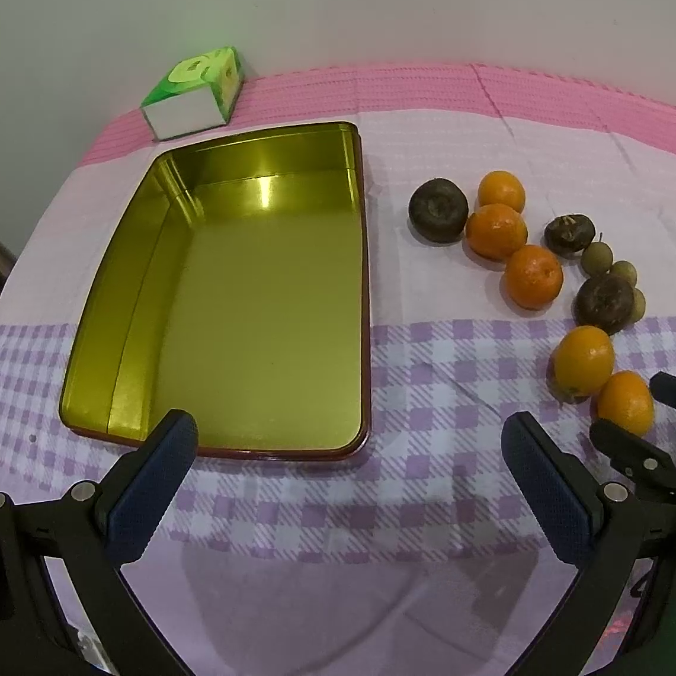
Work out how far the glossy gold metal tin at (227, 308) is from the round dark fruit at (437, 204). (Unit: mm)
~156mm

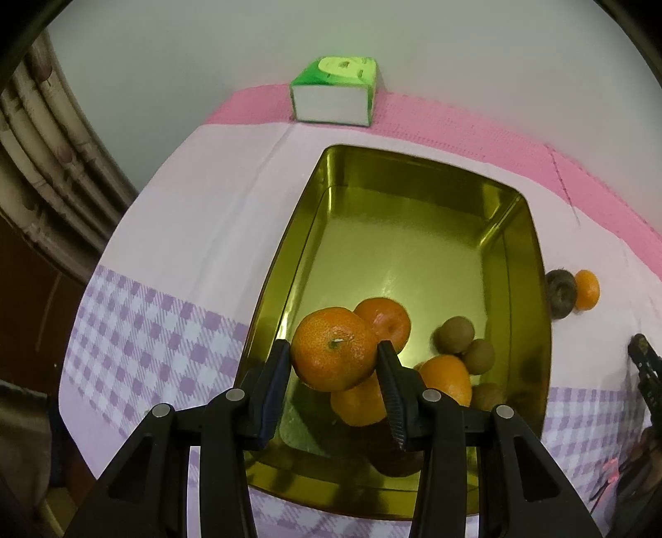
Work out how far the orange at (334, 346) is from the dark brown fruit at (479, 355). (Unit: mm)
~102mm

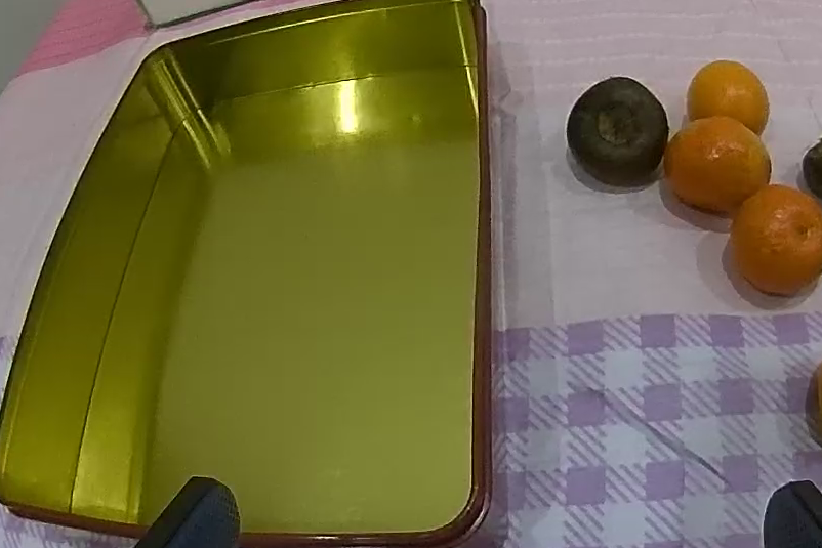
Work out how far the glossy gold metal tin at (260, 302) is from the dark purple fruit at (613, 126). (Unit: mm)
~156mm

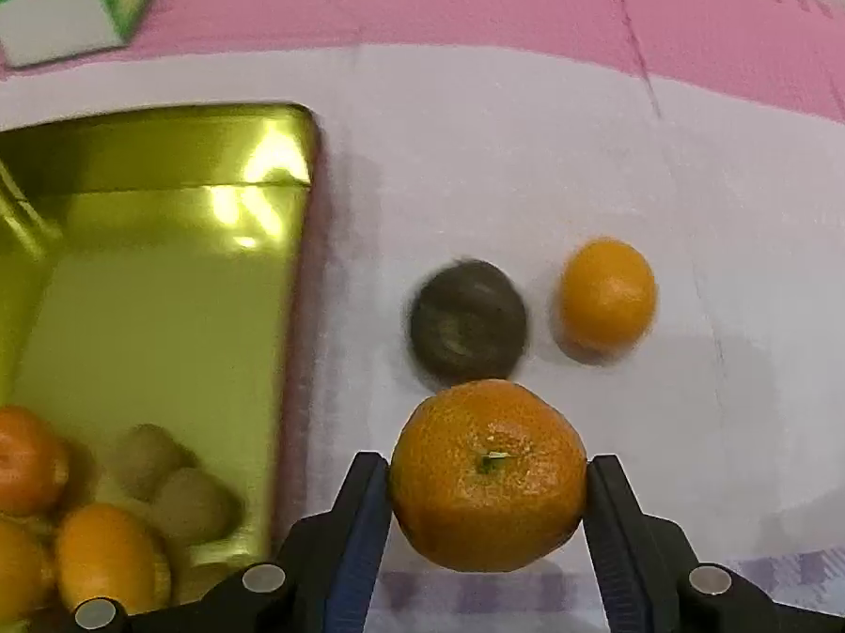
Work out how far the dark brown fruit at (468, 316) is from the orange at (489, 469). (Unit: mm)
~84mm

